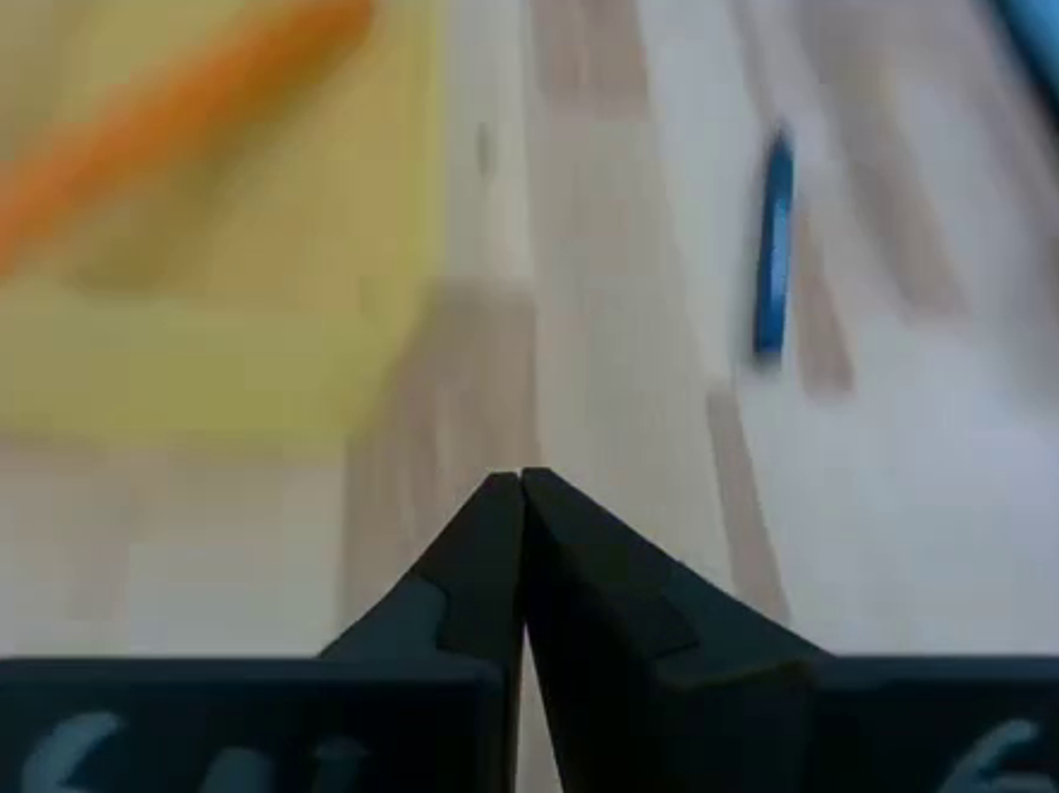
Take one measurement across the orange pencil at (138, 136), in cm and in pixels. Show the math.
True size ≈ 1.8 cm
Opposite edges: (117, 101), (156, 164)
Apparent size = √((156 − 117)² + (164 − 101)²) = 74 px
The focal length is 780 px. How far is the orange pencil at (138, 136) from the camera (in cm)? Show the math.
Depth = focal length × true size / apparent size = 780 × 1.8 / 74 = 19.0 cm
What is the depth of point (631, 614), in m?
0.07
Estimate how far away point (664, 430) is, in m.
0.19
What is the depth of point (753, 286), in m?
0.22
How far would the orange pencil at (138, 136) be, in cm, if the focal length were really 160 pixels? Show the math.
Depth = focal length × true size / apparent size = 160 × 1.8 / 74 = 3.9 cm
